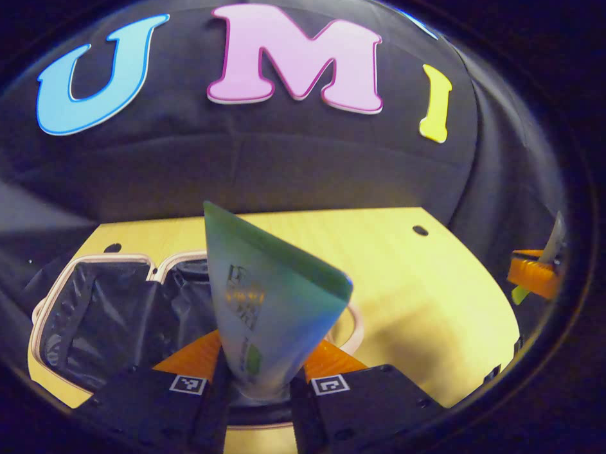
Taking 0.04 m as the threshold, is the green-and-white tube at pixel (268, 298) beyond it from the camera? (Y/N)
Y
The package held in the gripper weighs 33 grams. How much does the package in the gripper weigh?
The package in the gripper weighs 33 grams.
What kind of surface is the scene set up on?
A light wood-toned tabletop
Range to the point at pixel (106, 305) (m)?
0.192 m
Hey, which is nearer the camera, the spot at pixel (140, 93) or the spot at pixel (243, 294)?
the spot at pixel (243, 294)
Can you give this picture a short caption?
A gripper holds a green and white package above a table, with the colorful letters U, M and I on a black backdrop.
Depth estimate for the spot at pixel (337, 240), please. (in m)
0.502 m
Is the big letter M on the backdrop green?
No, the letter M is pink.
